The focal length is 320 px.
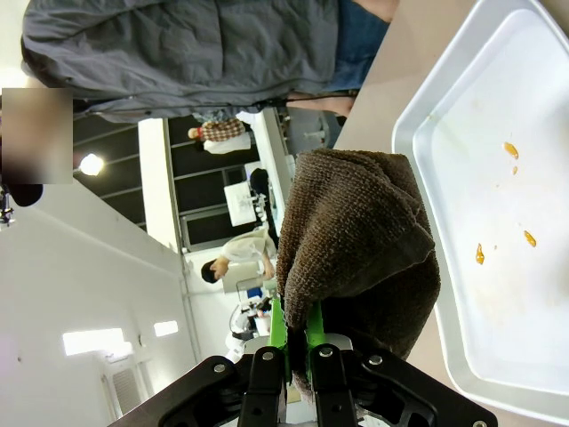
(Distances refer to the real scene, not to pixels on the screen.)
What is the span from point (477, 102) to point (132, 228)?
4.213m

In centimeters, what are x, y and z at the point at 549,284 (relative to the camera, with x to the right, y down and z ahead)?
(23.3, 5.7, 21.4)

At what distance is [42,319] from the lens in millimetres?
1734

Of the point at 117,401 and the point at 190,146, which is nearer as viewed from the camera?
the point at 117,401

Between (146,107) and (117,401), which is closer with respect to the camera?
(146,107)

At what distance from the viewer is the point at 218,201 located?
18.741 ft

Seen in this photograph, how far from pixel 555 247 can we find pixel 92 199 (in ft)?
11.519

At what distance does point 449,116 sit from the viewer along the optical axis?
318mm

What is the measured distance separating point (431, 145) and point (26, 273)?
7.817 ft

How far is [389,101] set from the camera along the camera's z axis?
1.465 ft

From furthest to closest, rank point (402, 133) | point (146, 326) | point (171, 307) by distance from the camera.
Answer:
point (171, 307) > point (146, 326) > point (402, 133)

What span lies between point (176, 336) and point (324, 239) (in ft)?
16.204

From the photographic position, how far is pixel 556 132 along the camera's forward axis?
0.599 feet

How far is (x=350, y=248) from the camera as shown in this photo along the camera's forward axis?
0.118 meters

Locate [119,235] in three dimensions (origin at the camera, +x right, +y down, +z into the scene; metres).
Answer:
(-1.929, 0.182, 3.465)

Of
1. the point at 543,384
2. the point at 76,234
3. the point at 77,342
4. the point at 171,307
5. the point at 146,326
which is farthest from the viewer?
the point at 171,307

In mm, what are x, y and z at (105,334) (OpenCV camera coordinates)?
(-1649, 1050, 2548)

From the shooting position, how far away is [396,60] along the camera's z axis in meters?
0.394

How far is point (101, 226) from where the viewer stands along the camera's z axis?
9.943ft

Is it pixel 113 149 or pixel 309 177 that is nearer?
pixel 309 177

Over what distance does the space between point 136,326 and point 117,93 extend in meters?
3.359

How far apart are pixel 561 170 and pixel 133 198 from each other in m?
5.897

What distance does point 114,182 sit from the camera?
5.281 m
